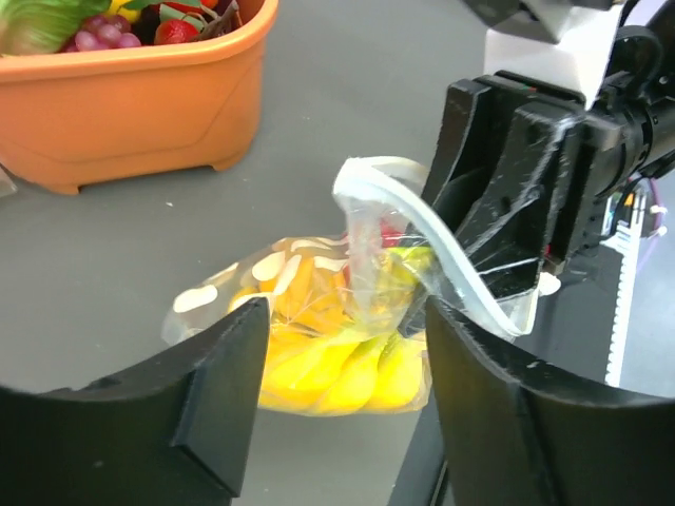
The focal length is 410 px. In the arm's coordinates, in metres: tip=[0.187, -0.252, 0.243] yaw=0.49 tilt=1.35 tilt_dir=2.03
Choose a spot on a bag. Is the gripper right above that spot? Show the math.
Bag: at (317, 326)
Spot straight below the gripper: (327, 356)
Gap right in the picture ≈ -0.006 m
Gap up in the picture ≈ 0.014 m
Picture right, in the arm's axes = (cos(yaw), sin(yaw)) = (cos(0.49), sin(0.49)) = (0.882, 0.471)
Picture up, in the arm's axes = (-sin(yaw), cos(yaw)) = (-0.471, 0.882)
Move = gap right · picture right + gap up · picture up = -0.006 · (0.882, 0.471) + 0.014 · (-0.471, 0.882) = (-0.012, 0.010) m
Goal = tip + move = (0.187, -0.252) + (-0.012, 0.010) = (0.175, -0.242) m
Length of the move = √((-0.012)² + 0.010²) = 0.016 m
Lined up (within 0.02 m)? 0.016 < 0.02, so yes
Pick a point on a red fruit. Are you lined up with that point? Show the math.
Red fruit: at (174, 31)
Spot straight below the gripper: (327, 356)
Gap right in the picture ≈ -0.141 m
Gap up in the picture ≈ 0.295 m
Picture right, in the arm's axes = (cos(yaw), sin(yaw)) = (cos(0.49), sin(0.49)) = (0.882, 0.471)
Picture up, in the arm's axes = (-sin(yaw), cos(yaw)) = (-0.471, 0.882)
Move = gap right · picture right + gap up · picture up = -0.141 · (0.882, 0.471) + 0.295 · (-0.471, 0.882) = (-0.263, 0.194) m
Goal = tip + move = (0.187, -0.252) + (-0.263, 0.194) = (-0.076, -0.058) m
Length of the move = √((-0.263)² + 0.194²) = 0.327 m
Lined up (within 0.02 m)? 0.327 ≥ 0.02, so no
